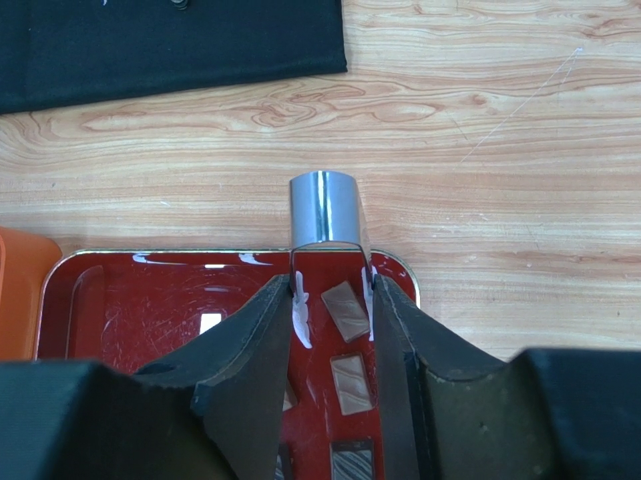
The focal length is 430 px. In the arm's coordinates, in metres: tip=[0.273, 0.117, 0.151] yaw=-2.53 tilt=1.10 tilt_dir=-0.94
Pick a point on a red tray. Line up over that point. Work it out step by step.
Red tray: at (126, 299)
Going straight down, the gripper lands at: (340, 307)
Gap right in the picture ~ -0.144 m
Gap up in the picture ~ 0.008 m
Picture right, in the arm's axes = (cos(yaw), sin(yaw)) = (cos(-2.53), sin(-2.53)) = (-0.819, -0.574)
Picture up, in the arm's axes = (-sin(yaw), cos(yaw)) = (0.574, -0.819)
Move = gap right * picture right + gap up * picture up = -0.144 * (-0.819, -0.574) + 0.008 * (0.574, -0.819) = (0.123, 0.076) m
Target = tip + move = (0.273, 0.117) + (0.123, 0.076) = (0.396, 0.193) m
Length of the move = sqrt(0.123**2 + 0.076**2) = 0.145 m
Lined up before the move (within 0.02 m)? 0.145 >= 0.02, so no
